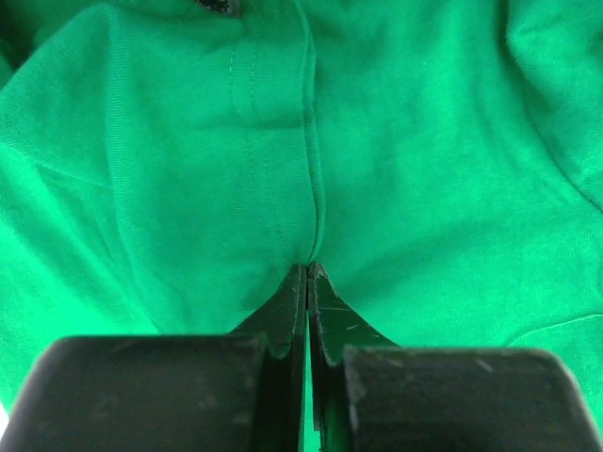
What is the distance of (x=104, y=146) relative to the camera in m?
0.136

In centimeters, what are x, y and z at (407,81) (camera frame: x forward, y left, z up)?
(11.9, -3.3, 4.7)

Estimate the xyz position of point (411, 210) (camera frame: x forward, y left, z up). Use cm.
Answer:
(13.4, -3.8, 0.6)

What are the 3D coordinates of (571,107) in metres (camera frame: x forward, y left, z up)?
(0.111, -0.081, 0.036)

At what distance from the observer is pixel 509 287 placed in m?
0.137

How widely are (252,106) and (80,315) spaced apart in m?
0.134

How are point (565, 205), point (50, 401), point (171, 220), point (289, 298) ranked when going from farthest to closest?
point (171, 220), point (565, 205), point (289, 298), point (50, 401)

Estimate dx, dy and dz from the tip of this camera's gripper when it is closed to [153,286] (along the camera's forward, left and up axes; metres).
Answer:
(0.009, 0.067, -0.007)

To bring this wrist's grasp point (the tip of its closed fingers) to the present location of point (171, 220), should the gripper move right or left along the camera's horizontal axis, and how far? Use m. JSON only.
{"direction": "left", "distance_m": 0.055}

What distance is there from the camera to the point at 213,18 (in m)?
0.121

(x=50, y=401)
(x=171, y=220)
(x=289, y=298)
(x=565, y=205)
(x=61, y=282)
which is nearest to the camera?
(x=50, y=401)

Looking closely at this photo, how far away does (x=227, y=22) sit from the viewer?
4.74 inches

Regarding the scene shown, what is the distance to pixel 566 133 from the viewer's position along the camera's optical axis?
115 millimetres

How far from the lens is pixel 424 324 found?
0.489ft

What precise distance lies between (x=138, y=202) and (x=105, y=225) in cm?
2.8

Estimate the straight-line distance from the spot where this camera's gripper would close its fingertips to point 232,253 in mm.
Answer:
32

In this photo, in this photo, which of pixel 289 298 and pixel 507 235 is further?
pixel 507 235

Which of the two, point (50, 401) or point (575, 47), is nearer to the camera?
point (50, 401)

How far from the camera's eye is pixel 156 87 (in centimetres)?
12.7

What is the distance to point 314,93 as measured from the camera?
0.409 ft

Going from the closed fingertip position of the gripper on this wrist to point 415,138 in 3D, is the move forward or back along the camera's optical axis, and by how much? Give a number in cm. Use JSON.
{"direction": "back", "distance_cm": 2.3}

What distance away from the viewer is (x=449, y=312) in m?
0.145

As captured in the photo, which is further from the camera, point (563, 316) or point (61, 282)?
point (61, 282)

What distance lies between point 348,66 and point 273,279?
0.085 metres

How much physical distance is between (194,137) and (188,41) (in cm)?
3.2

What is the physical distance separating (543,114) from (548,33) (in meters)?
0.023
